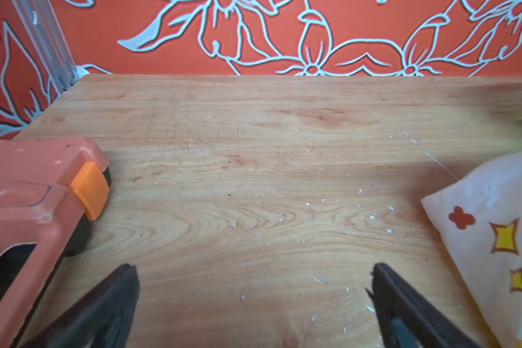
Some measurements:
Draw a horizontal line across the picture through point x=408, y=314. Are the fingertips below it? no
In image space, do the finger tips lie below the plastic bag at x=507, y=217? yes
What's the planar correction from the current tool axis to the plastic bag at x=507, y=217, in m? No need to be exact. right 0.16 metres and down 0.02 metres
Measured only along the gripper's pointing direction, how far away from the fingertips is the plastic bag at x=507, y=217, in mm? 52 millimetres
